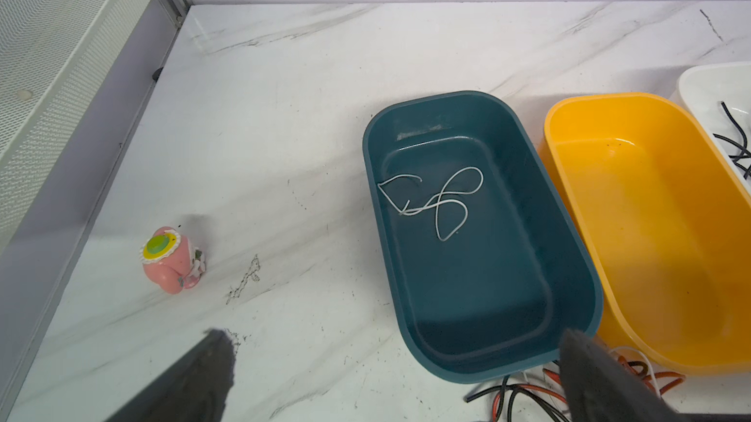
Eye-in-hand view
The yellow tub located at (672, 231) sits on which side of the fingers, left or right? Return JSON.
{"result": "right"}

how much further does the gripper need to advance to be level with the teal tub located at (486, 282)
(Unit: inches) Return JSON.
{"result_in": 6.9}

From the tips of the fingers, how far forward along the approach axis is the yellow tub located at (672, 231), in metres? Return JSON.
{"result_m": 0.214}

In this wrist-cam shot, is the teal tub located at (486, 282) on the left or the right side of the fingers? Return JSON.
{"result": "right"}

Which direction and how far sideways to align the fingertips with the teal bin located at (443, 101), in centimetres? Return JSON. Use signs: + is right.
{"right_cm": 5.3}

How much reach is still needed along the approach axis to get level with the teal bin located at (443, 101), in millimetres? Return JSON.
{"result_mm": 286}

